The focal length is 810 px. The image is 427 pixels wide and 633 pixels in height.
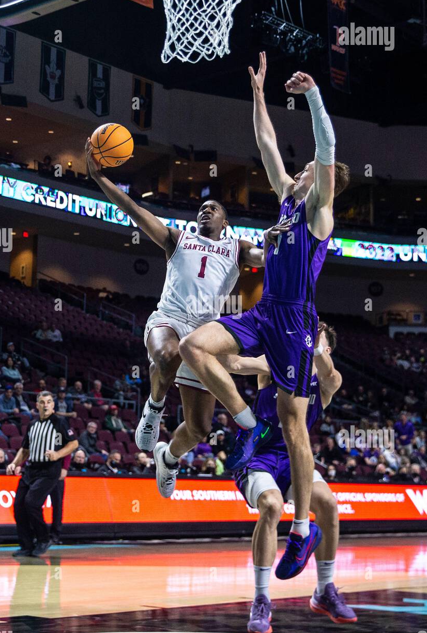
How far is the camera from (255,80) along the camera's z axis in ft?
20.6

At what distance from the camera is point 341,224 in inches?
1417

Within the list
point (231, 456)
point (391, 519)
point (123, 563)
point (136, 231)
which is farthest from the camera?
point (136, 231)

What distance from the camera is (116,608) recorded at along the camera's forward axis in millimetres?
6751

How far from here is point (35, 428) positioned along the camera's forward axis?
36.9 ft

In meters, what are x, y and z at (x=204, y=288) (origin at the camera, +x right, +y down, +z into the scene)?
(-0.07, -0.22, 6.39)

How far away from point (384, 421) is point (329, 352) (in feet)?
64.3

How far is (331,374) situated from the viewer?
625cm

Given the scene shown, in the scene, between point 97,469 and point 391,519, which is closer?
point 97,469

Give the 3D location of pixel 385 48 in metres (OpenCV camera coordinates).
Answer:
(6.18, -9.66, 29.36)

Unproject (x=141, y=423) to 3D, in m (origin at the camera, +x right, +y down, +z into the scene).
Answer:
(-0.56, 0.83, 6.24)

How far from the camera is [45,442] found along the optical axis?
11.1 meters

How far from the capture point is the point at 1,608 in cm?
655

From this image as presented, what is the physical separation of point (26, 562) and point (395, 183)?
31.0 m

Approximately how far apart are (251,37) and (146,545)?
16.4 m

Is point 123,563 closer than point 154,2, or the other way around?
point 123,563

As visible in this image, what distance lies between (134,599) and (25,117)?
26.0 m

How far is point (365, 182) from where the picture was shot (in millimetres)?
37850

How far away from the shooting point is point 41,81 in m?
29.0

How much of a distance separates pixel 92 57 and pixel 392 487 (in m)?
20.6

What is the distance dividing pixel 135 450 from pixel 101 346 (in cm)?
792

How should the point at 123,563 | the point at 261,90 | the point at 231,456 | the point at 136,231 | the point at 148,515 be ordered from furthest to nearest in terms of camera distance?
the point at 136,231
the point at 148,515
the point at 123,563
the point at 261,90
the point at 231,456

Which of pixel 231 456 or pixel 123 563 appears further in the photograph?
pixel 123 563
